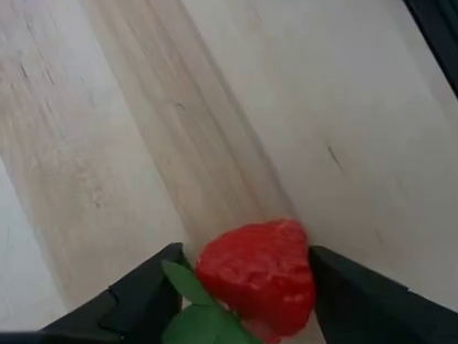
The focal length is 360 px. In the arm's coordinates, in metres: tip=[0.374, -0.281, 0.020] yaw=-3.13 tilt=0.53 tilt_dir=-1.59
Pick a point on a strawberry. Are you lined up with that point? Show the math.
Strawberry: pixel (258, 275)
Going straight down, the gripper lands at: (247, 259)
Offset right in the image ≈ 0.000 m
Offset up in the image ≈ -0.004 m
Image right, in the arm's axes = (cos(yaw), sin(yaw)) = (cos(-3.13), sin(-3.13)) = (-1.000, -0.012)
Image up, in the arm's axes = (-sin(yaw), cos(yaw)) = (0.012, -1.000)
Move = offset right × image right + offset up × image up = 0.000 × (-1.000, -0.012) + (-0.004) × (0.012, -1.000) = (0.000, 0.004) m
Goal = tip + move = (0.374, -0.281) + (0.000, 0.004) = (0.374, -0.277) m
Distance to move = √(0.000² + 0.004²) = 0.004 m
Lined up (within 0.02 m)? 0.004 < 0.02, so yes
